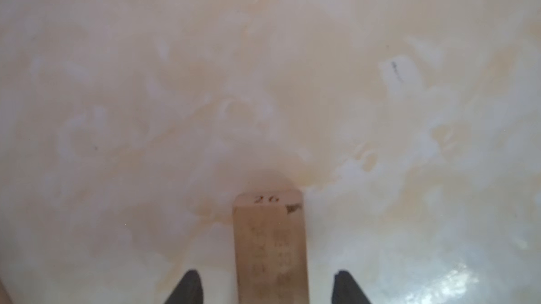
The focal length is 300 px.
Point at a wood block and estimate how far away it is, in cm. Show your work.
Pixel: (272, 244)
Endpoints: (238, 292), (308, 288)
Span in the image = √((308 − 238)² + (292 − 288)²) = 70 px
True span ≈ 2.3 cm
Distance from the camera = focal length × true span / span in the image = 300 × 2.3 / 70 = 9.9 cm
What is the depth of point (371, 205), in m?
0.114
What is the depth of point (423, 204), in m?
0.113
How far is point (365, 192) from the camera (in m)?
0.113
